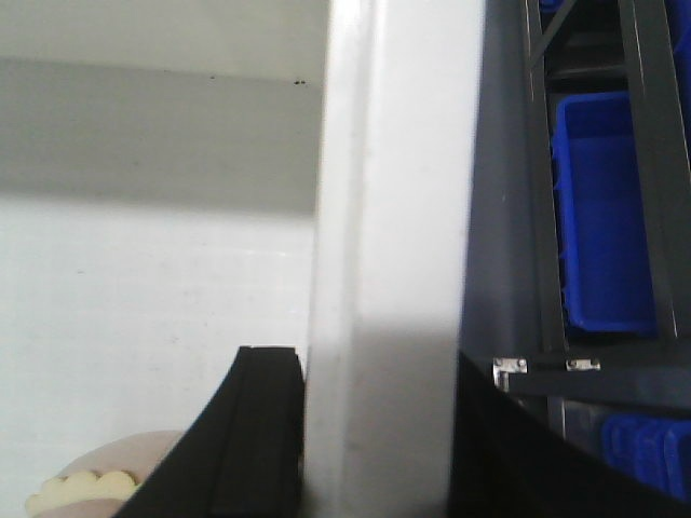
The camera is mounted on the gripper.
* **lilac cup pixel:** no lilac cup in this image
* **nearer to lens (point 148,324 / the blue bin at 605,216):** point 148,324
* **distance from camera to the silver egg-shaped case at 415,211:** silver egg-shaped case not found
